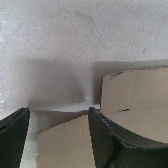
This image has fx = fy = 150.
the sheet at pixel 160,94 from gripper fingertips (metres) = 0.117
